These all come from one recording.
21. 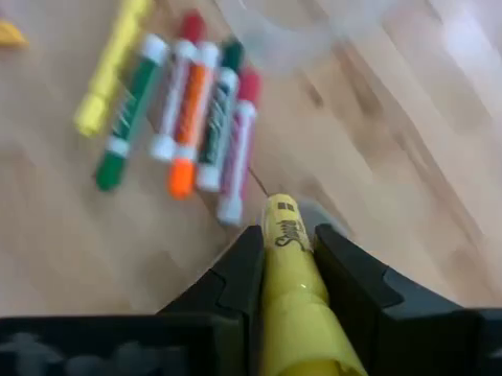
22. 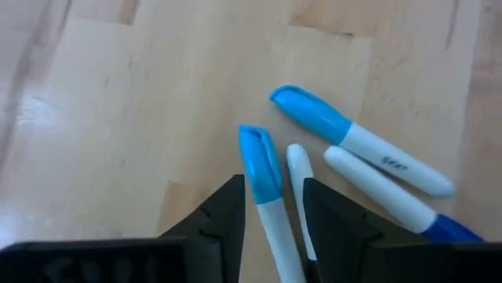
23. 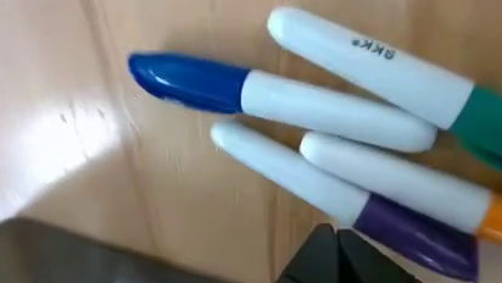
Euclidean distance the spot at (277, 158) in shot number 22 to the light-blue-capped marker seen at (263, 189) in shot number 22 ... 19 millimetres
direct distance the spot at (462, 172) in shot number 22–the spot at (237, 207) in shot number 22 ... 104 millimetres
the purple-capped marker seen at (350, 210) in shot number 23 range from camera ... 105 millimetres
